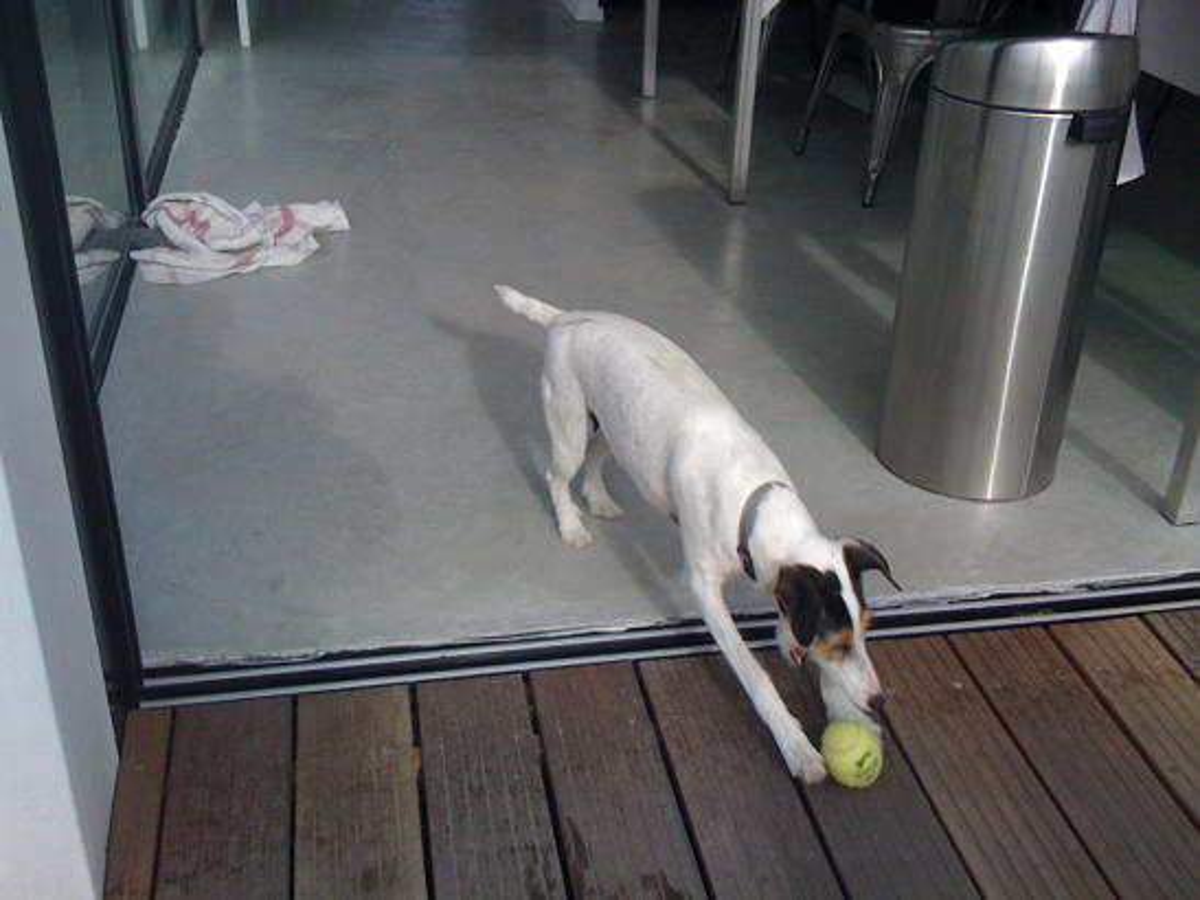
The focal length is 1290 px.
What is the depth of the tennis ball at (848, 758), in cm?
201.0
